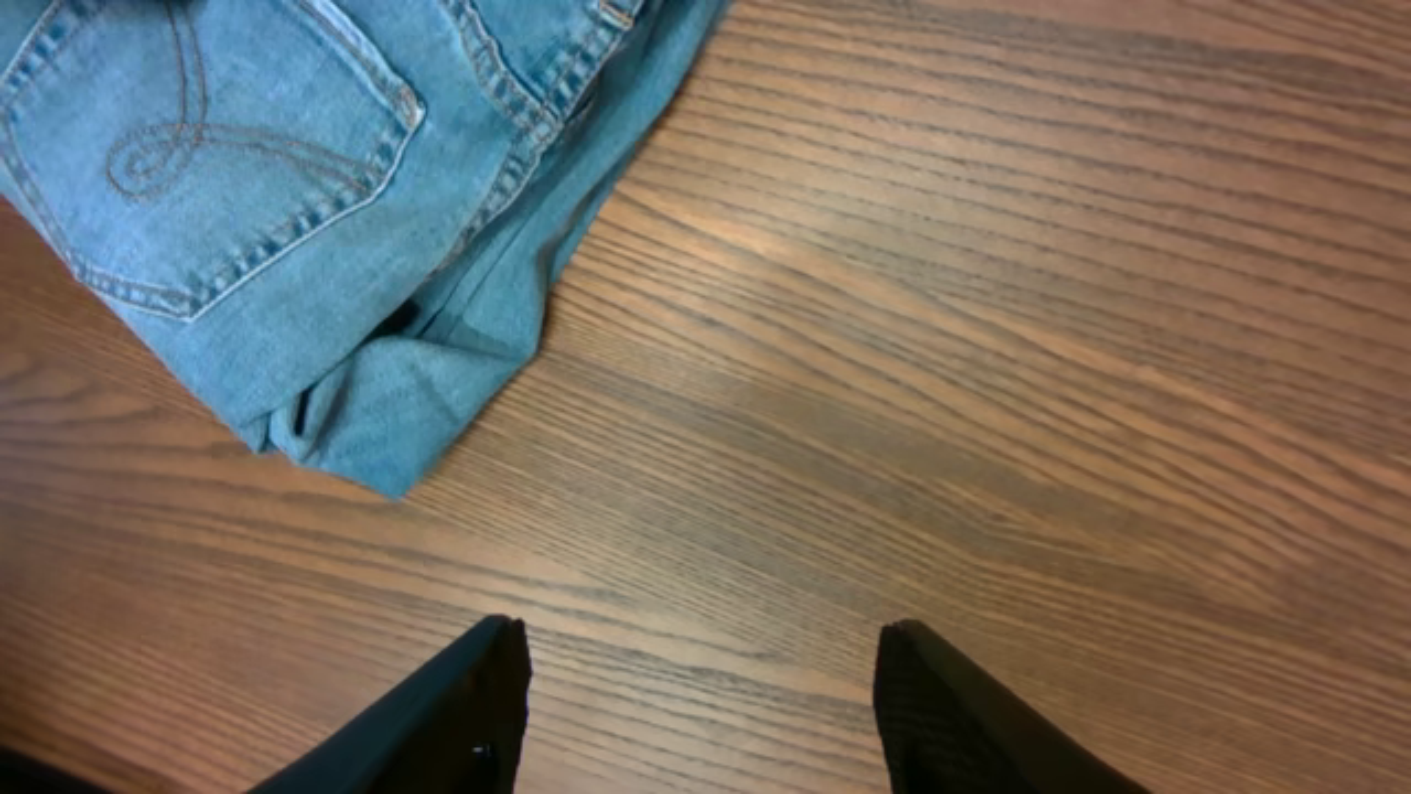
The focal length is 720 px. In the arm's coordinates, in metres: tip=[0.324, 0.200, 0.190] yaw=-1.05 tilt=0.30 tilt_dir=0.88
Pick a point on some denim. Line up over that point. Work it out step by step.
Denim: pixel (311, 173)
Where the gripper would land: (754, 407)
Offset right in the image ≈ -0.180 m
Offset up in the image ≈ 0.094 m
Image right, in the arm's axes = (cos(yaw), sin(yaw)) = (cos(-1.05), sin(-1.05)) = (0.498, -0.867)
Image up, in the arm's axes = (-sin(yaw), cos(yaw)) = (0.867, 0.498)
Move = offset right × image right + offset up × image up = -0.180 × (0.498, -0.867) + 0.094 × (0.867, 0.498) = (-0.008, 0.203) m
Target = tip + move = (0.324, 0.200) + (-0.008, 0.203) = (0.316, 0.403) m
Length of the move = √((-0.008)² + 0.203²) = 0.203 m
Lined up already (within 0.02 m)? 0.203 ≥ 0.02, so no
